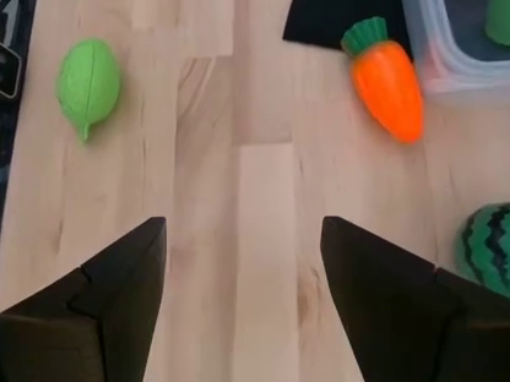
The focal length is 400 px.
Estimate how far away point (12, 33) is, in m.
0.38
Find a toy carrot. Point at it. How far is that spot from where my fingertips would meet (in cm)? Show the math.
Where the fingertips would meet: at (251, 231), depth ≈ 10.9 cm
Toy carrot: at (385, 82), depth ≈ 26.1 cm
Forward = object depth - fingertip depth = 26.1 - 10.9 = 15.2 cm
Right of the fingertips ≈ 10.3 cm
Down from the fingertips ≈ -7.2 cm
Straight-line distance = sqrt(forward^2 + right^2 + down^2) = sqrt(15.2^2 + 10.3^2 + (-7.2)^2) = 19.7 cm
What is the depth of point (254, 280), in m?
0.28
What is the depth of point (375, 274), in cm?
7.9
